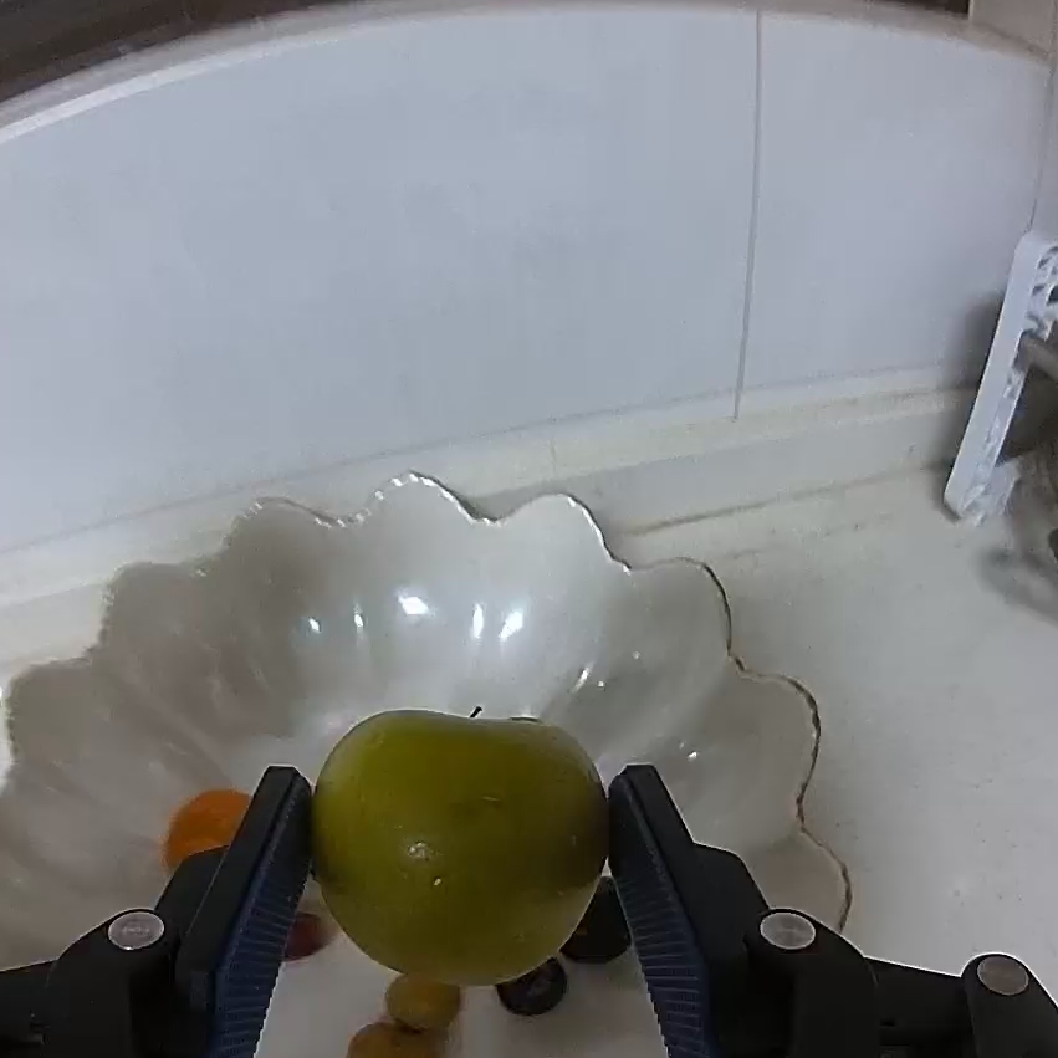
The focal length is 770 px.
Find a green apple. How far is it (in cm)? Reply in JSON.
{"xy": [458, 841], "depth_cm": 10.1}
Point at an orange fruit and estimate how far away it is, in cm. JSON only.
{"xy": [209, 818], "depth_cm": 24.2}
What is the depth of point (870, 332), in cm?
33.5
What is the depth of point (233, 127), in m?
0.226
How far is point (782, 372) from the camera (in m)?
0.345
